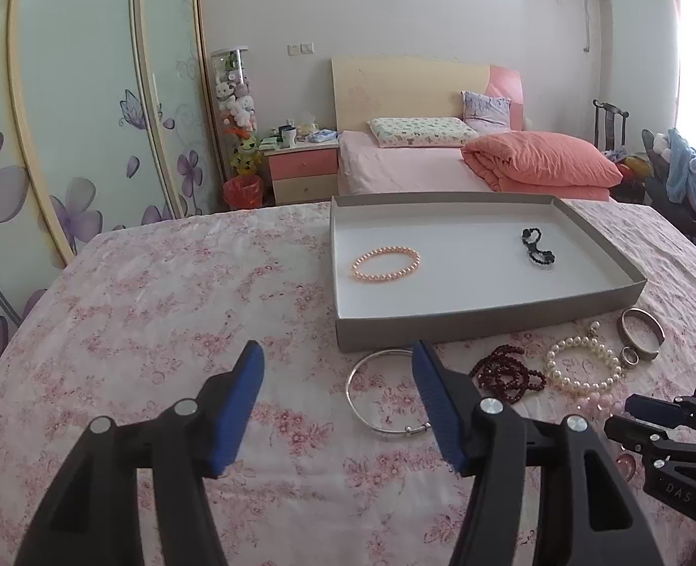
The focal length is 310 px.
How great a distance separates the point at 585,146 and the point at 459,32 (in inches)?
53.14

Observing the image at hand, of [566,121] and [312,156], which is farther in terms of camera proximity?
[566,121]

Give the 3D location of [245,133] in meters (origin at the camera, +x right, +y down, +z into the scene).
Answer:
(-0.678, -0.991, 1.810)

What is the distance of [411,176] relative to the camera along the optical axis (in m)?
1.330

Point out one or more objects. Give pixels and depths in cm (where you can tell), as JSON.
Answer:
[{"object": "orange quilt", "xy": [542, 163], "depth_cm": 100.7}, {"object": "white pearl bracelet", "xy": [583, 366]}, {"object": "grey tray", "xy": [441, 333], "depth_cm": 21.6}, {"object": "black bead bracelet", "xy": [537, 247]}, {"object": "thin silver bangle", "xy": [366, 411]}, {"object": "peach pearl bracelet", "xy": [386, 265]}]

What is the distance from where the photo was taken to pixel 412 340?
0.220 m

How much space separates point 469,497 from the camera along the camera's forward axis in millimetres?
135

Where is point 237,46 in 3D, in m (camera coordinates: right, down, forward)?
(-0.699, -1.510, 1.471)

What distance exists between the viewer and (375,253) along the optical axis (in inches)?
12.50

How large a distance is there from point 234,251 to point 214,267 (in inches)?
1.38

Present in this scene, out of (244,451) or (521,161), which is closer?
(244,451)

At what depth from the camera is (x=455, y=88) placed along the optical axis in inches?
71.70

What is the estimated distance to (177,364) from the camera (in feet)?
0.709

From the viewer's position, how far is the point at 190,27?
128.4 cm

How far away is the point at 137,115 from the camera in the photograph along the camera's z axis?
38.68 inches

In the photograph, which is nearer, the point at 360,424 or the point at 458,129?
the point at 360,424

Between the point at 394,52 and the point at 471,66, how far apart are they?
1.909 feet

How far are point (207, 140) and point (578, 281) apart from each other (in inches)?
85.17
